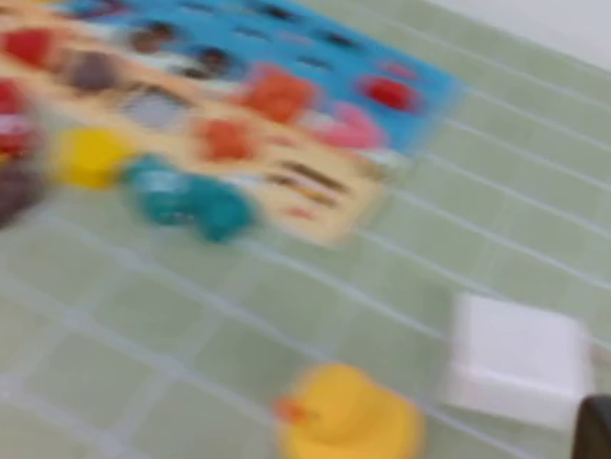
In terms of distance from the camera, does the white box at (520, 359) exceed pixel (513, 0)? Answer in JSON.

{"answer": false}

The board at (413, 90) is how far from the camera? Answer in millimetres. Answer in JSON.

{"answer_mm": 487}

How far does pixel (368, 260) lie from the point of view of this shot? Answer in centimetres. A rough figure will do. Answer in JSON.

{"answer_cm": 40}

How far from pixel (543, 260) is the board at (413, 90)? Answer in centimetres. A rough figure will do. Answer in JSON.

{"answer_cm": 13}

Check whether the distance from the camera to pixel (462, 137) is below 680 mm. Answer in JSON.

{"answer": true}

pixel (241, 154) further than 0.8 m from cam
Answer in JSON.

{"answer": false}

